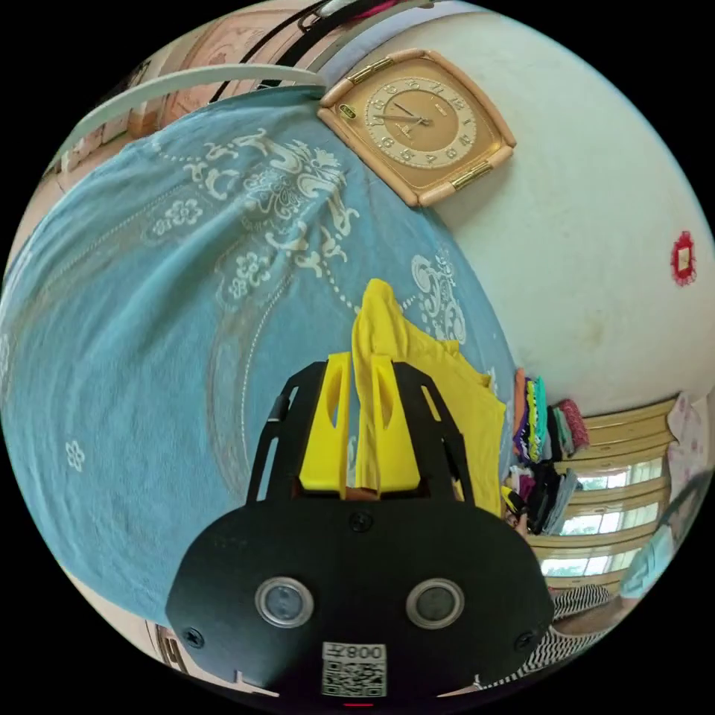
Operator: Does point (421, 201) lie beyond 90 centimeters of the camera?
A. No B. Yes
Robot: A
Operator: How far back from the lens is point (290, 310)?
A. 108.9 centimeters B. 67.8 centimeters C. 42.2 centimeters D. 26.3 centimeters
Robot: D
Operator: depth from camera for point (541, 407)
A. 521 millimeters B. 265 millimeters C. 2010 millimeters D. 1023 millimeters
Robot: D
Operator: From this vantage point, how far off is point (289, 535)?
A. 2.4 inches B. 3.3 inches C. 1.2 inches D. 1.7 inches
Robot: D
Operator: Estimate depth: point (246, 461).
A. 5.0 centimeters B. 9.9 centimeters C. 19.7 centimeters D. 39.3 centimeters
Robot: C
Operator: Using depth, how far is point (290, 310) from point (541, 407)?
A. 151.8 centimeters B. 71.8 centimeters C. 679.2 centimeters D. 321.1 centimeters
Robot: A
